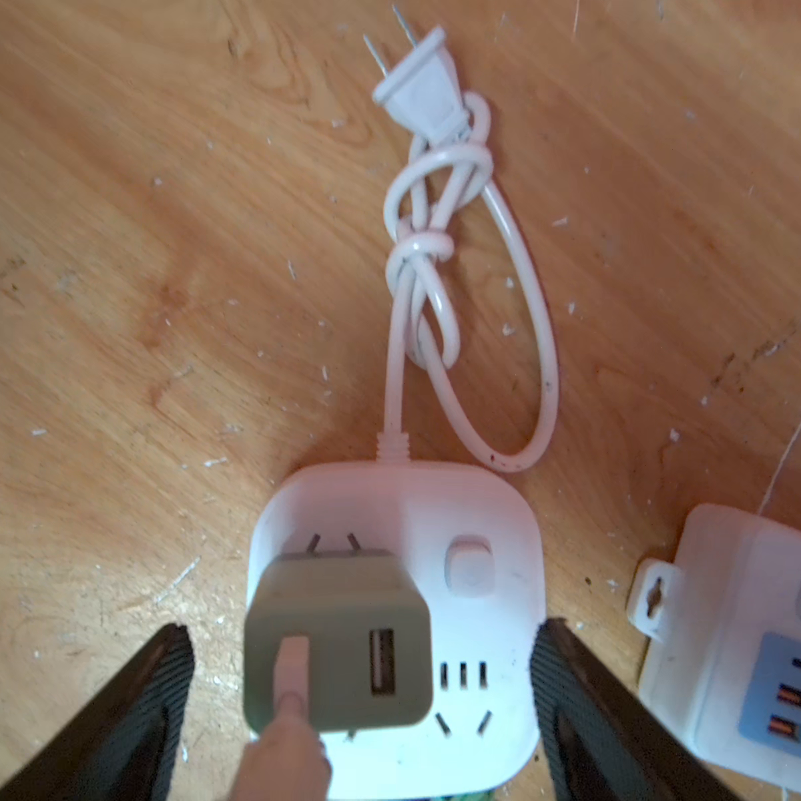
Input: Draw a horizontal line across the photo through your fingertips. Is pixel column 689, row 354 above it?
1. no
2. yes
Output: 2.
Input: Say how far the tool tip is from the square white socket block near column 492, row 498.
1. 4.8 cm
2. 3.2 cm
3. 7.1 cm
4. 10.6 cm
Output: 3.
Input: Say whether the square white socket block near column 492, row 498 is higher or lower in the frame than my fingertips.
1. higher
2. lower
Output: 1.
